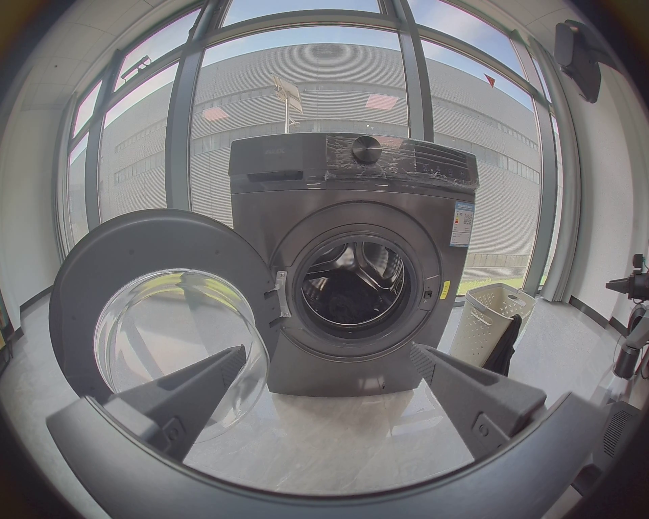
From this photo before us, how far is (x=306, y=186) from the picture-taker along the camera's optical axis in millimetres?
345

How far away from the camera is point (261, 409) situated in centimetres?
50.9

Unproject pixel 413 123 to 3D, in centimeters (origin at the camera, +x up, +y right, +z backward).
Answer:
(78.5, 51.7, -78.8)

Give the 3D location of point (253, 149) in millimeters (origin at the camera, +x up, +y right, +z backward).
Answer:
(235, -151, -323)

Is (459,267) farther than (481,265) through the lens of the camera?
No

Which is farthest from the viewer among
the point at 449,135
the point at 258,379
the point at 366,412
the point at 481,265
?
the point at 481,265

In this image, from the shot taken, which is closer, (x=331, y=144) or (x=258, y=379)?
(x=258, y=379)

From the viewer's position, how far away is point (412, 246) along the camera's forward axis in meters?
0.391

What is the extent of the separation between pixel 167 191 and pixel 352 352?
51.77 inches

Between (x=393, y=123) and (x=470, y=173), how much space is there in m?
0.797

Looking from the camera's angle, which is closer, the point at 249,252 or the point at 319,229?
the point at 249,252

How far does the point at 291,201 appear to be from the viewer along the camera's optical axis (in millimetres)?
357

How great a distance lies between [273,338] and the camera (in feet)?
1.301

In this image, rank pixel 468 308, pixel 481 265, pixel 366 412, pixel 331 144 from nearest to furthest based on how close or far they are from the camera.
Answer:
pixel 331 144
pixel 366 412
pixel 468 308
pixel 481 265

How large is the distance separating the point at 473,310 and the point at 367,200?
2.224ft

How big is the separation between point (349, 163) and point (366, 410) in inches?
30.97

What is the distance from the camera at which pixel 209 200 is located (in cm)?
99.2

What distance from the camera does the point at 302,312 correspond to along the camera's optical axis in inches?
17.62

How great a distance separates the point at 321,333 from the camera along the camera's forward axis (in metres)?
0.471

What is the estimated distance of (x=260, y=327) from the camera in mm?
360

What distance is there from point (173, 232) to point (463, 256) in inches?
24.00

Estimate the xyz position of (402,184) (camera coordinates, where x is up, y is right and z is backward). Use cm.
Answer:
(15.8, 16.5, -33.6)

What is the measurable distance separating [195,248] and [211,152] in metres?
1.092
